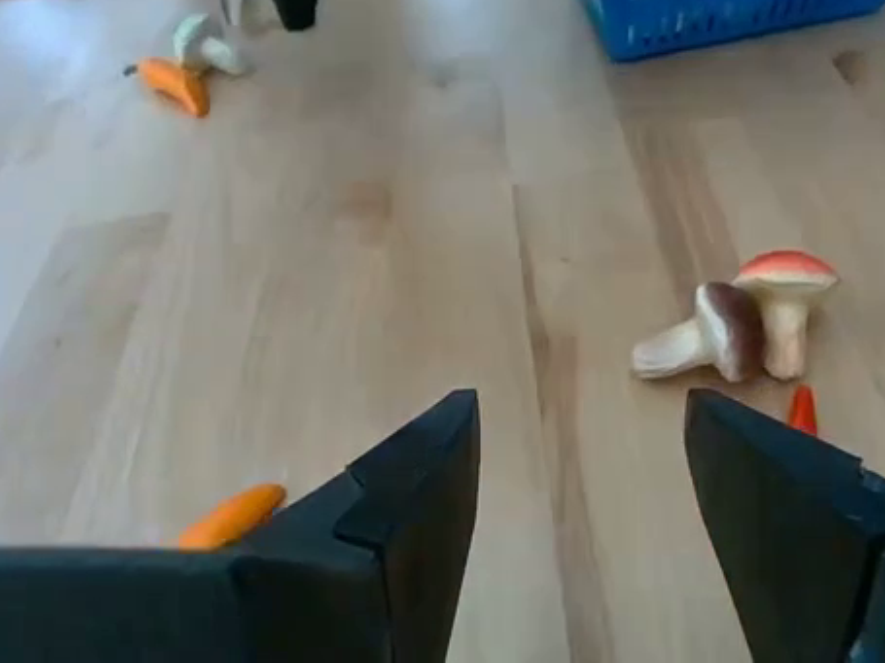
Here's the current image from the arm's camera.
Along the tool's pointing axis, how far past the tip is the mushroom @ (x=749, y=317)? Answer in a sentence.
Depth-wise, along the approach, the mushroom @ (x=749, y=317) lies in front of the fingers by 6.1 cm.
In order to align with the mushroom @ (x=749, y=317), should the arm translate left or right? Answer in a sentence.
In this image, the mushroom @ (x=749, y=317) sits on the gripper's right.
